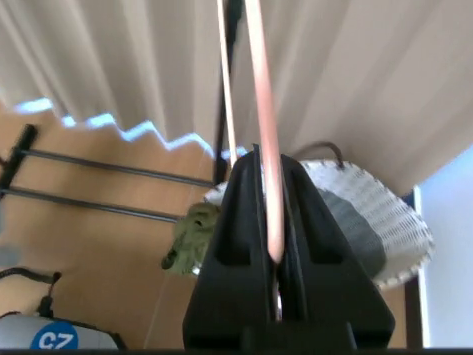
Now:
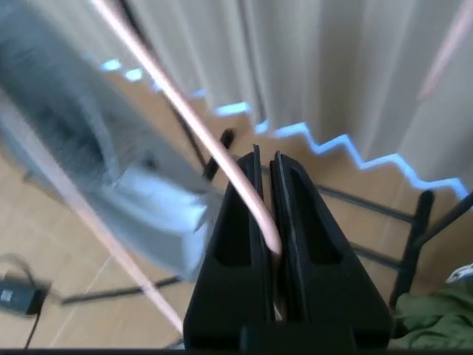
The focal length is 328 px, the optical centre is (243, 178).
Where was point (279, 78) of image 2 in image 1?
[64, 63]
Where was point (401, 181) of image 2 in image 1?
[201, 155]
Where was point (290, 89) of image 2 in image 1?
[80, 75]
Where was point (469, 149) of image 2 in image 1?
[241, 118]
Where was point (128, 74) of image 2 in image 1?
out of view
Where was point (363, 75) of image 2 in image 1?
[138, 56]
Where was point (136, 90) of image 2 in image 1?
out of view
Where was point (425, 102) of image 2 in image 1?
[193, 78]
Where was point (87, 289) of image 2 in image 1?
out of view
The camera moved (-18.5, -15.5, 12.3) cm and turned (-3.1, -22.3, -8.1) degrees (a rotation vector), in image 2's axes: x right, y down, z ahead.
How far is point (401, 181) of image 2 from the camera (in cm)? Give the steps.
Match in image 1: (201, 155)
Lens distortion: small
Corrected for the turn = (201, 155) rotated by (3.1, 22.3, 8.1) degrees = (336, 139)
Shift in x = 336 - 401 = -65 px
Pixels from centre = 336 - 243 = 93 px
Depth = (focal length * move right - pixels from centre * move ahead) / shift = (328 * (-18.5) - 93 * 12.3) / (-65) = (-6068 - 1143.9) / (-65) = -7211.9 / (-65) = 111.0 cm
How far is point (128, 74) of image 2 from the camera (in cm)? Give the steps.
Match in image 1: out of view, so can't triangulate
Depth ~ 137.7 cm
